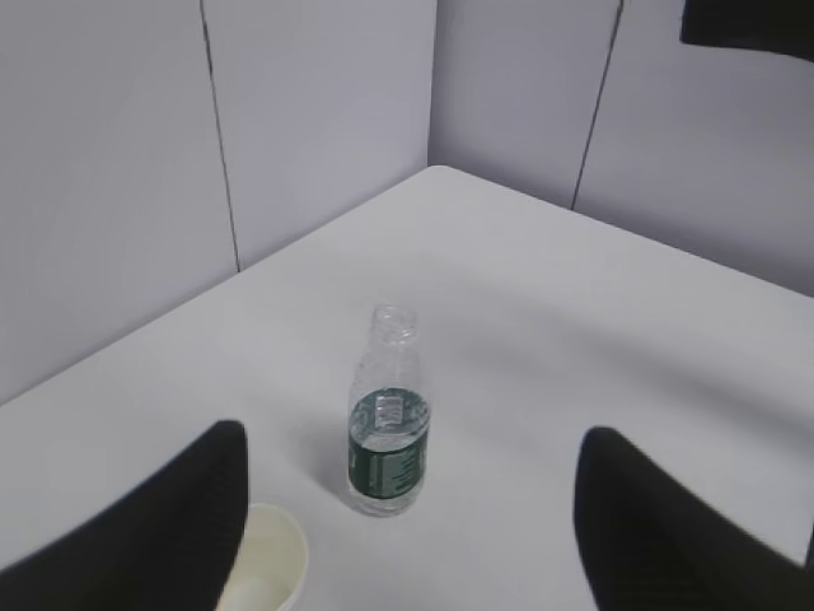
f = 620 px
In its own frame, the gripper should go toward the dark green label at pixel (x=379, y=474) by 0.023 m left and 0.212 m down.
Laterally, the bottle lies away from the gripper tips by 0.017 m left.
Projected onto the approach axis, the distance from the fingertips to the dark green label at pixel (x=379, y=474) comes to 0.265 m.
In the pointing direction, the distance still to close between the jaws and the bottle is 0.269 m.
